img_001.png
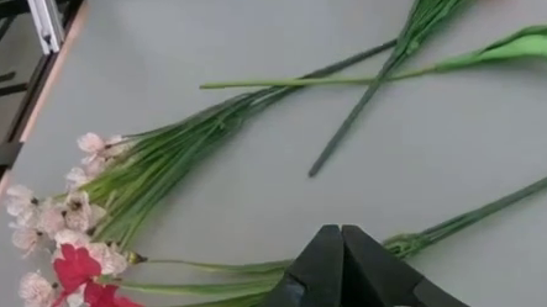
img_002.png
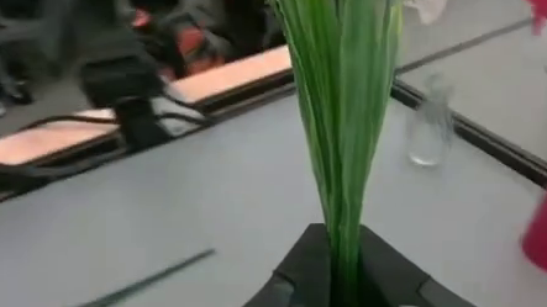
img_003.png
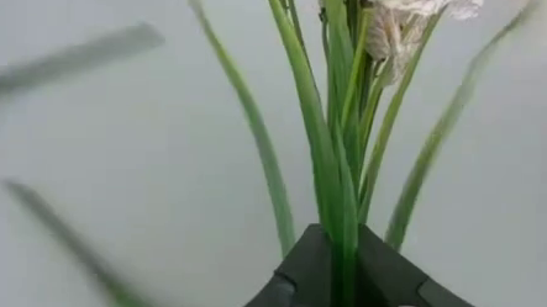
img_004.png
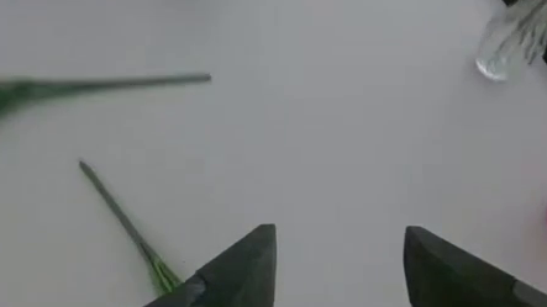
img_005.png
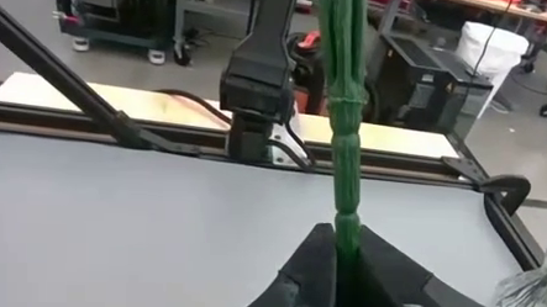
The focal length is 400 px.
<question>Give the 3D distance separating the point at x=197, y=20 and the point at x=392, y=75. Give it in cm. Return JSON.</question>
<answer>{"answer_cm": 164.6}</answer>
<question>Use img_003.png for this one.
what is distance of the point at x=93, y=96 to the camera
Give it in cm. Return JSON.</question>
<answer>{"answer_cm": 25.5}</answer>
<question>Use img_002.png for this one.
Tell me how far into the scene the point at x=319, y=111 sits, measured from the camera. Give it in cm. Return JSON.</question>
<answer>{"answer_cm": 9.1}</answer>
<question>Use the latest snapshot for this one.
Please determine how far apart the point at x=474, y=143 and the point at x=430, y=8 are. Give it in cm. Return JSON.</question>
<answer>{"answer_cm": 124.8}</answer>
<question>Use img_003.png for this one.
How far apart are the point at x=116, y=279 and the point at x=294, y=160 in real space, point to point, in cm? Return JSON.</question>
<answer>{"answer_cm": 11.2}</answer>
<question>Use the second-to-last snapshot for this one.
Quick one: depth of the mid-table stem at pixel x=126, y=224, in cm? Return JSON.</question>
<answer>{"answer_cm": 29.1}</answer>
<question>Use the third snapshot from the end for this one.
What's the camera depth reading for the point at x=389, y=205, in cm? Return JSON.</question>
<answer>{"answer_cm": 20.8}</answer>
